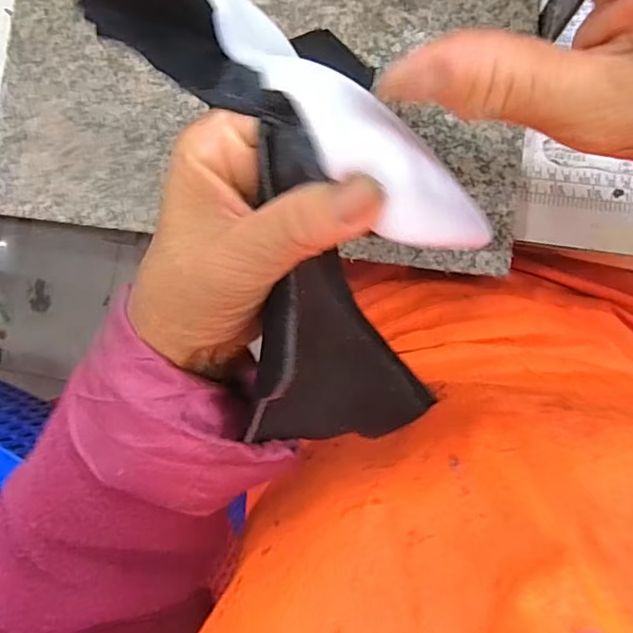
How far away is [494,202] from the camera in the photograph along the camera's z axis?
366 millimetres

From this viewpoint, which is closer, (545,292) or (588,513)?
(588,513)

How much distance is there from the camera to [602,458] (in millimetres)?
191

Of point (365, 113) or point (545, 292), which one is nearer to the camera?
point (365, 113)

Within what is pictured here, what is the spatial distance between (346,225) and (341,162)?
0.062ft

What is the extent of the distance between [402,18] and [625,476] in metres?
0.315

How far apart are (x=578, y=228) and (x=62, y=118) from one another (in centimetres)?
38.7

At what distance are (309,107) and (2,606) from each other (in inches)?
9.70

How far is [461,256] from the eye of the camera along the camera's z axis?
1.223ft

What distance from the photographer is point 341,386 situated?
0.244 metres

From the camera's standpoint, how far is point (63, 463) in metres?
0.237

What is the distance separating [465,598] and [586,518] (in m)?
0.044

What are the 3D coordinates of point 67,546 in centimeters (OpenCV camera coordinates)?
(-10.4, 9.3, 24.7)

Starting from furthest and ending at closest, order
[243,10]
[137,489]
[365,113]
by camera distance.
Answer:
1. [137,489]
2. [243,10]
3. [365,113]

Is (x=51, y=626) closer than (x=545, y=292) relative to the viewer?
Yes

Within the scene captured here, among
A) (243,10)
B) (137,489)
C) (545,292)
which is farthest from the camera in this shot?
(545,292)

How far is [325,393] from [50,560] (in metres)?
0.134

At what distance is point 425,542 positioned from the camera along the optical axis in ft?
0.636

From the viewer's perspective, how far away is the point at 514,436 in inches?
8.03

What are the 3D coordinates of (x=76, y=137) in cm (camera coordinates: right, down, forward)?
(-18.0, -13.5, 39.8)

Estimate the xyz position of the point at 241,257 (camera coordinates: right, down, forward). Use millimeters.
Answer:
(-23, -19, 169)

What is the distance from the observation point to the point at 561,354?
0.357 m

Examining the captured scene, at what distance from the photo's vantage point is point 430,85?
0.127 metres
